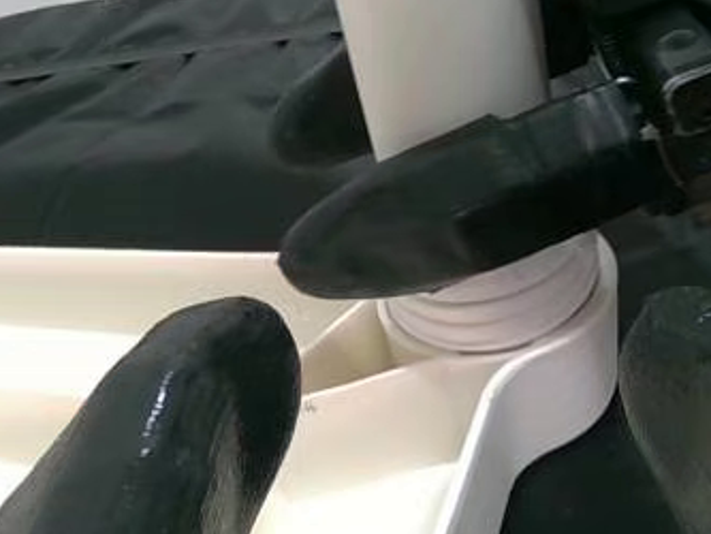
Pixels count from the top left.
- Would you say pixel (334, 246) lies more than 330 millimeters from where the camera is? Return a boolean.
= false
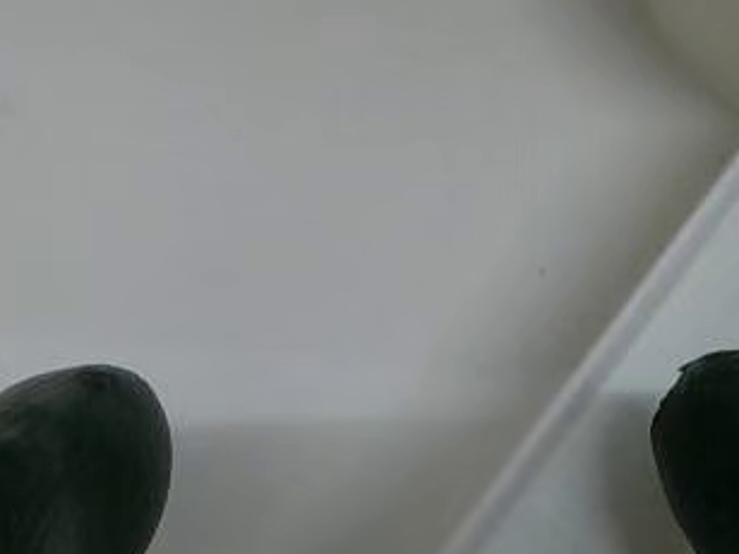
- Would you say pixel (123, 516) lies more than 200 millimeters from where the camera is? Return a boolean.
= false
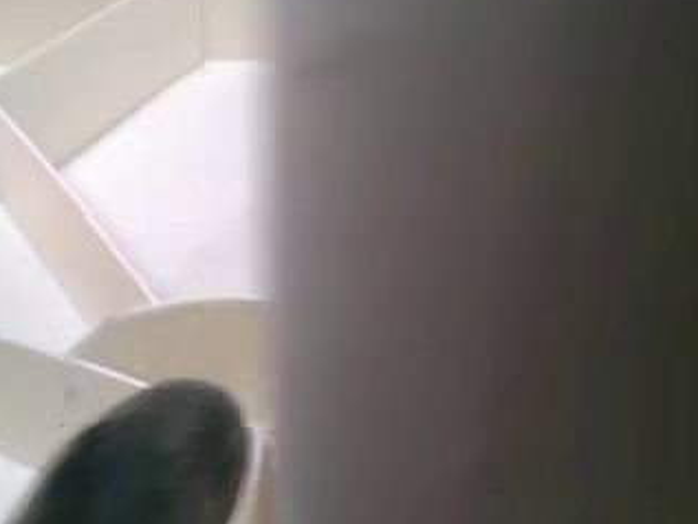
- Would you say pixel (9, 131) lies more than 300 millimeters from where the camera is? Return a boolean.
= false
